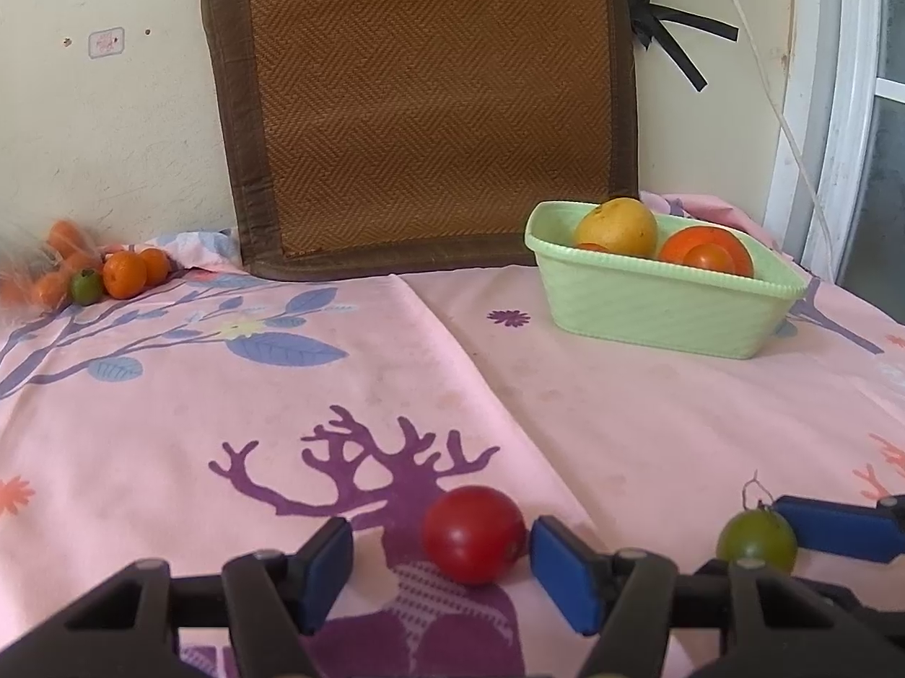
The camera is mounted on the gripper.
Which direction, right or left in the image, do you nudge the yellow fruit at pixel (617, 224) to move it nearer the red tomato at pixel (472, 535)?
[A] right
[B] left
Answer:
B
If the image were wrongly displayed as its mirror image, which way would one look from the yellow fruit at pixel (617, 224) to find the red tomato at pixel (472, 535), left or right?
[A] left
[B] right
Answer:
B
